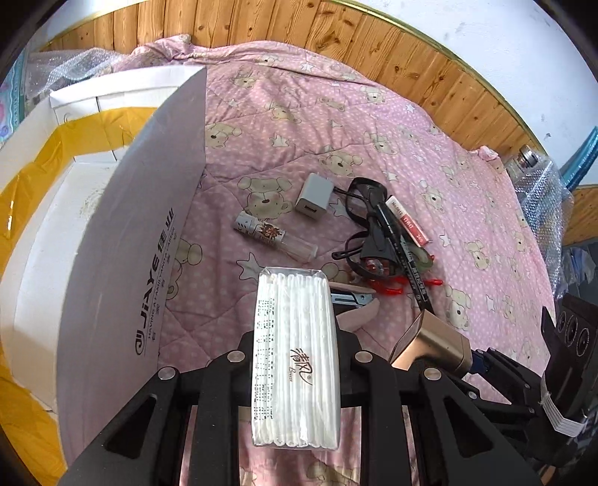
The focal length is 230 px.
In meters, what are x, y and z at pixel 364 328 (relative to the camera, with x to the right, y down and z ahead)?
(0.061, 0.070, 0.199)

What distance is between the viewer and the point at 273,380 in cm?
7.2

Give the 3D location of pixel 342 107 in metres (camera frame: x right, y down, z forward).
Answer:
(0.083, -0.280, 0.371)

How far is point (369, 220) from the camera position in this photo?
0.730ft

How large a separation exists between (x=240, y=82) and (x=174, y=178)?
32.6cm

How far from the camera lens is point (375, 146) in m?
0.34

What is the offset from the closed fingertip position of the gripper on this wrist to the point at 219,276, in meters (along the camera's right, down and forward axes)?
(-0.067, -0.015, 0.055)

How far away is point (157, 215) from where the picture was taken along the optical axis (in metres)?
0.13

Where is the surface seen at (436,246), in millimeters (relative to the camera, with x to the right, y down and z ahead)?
(187, -9, 273)

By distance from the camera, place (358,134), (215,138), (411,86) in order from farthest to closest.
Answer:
1. (411,86)
2. (358,134)
3. (215,138)

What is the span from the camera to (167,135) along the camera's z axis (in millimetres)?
112

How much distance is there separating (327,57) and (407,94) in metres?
0.22

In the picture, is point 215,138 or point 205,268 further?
point 215,138

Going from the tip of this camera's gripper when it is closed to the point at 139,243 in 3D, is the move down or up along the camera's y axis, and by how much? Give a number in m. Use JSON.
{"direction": "up", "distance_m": 0.040}

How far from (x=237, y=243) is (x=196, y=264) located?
0.04 metres

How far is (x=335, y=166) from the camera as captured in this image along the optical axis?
288 mm

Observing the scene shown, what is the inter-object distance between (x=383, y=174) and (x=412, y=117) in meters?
0.27

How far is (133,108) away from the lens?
0.488ft

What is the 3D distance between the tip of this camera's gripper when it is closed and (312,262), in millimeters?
92

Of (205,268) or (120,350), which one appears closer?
(120,350)

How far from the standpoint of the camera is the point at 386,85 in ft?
1.39

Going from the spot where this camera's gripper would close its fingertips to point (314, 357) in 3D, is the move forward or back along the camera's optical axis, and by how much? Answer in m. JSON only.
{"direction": "back", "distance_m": 0.053}

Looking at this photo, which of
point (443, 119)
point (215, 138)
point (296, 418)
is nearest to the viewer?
point (296, 418)

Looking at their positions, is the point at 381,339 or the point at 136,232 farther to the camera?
the point at 381,339

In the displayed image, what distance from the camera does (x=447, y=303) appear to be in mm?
237

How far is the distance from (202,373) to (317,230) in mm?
183
